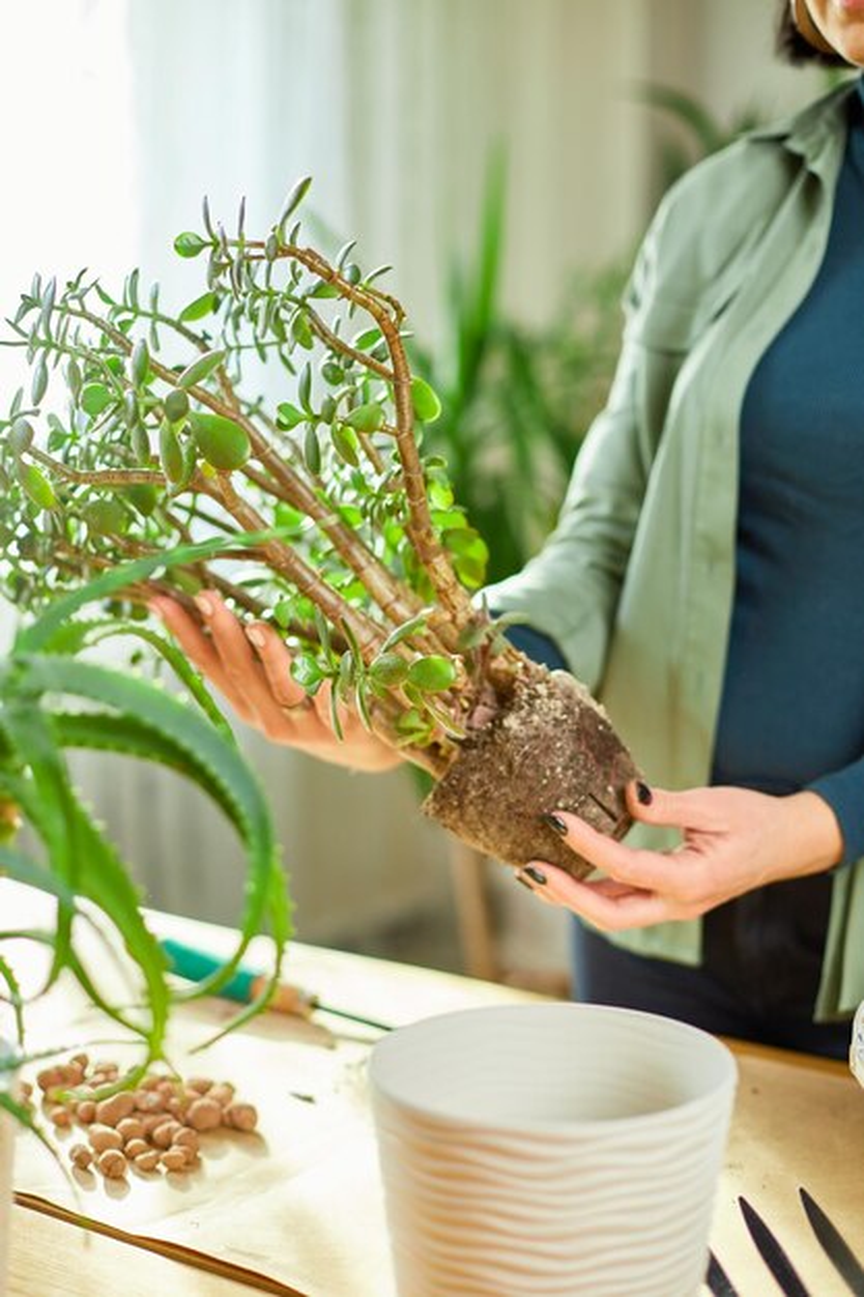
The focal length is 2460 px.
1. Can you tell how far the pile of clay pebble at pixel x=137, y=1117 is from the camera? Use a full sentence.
The pile of clay pebble at pixel x=137, y=1117 appears at a camera distance of 146 centimeters.
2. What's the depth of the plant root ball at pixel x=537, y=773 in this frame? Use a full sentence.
The camera's distance to the plant root ball at pixel x=537, y=773 comes out to 148 centimeters.
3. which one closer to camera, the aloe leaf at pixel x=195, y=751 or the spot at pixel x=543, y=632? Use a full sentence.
Weighing the aloe leaf at pixel x=195, y=751 against the spot at pixel x=543, y=632 for camera distance, the nearer is the aloe leaf at pixel x=195, y=751.
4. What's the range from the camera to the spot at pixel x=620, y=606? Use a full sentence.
The camera is separated from the spot at pixel x=620, y=606 by 188 centimeters.
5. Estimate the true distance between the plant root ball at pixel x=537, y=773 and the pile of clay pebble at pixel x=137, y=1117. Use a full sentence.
The distance from the plant root ball at pixel x=537, y=773 to the pile of clay pebble at pixel x=137, y=1117 is 31 centimeters.
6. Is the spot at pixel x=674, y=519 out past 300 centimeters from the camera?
No
